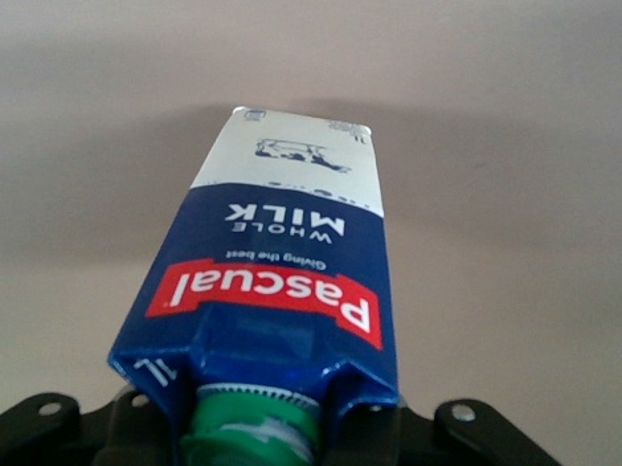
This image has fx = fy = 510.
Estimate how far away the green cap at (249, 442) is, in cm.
9.6
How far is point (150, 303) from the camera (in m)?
0.123
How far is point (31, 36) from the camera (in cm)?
31.4
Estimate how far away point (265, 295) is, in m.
0.124
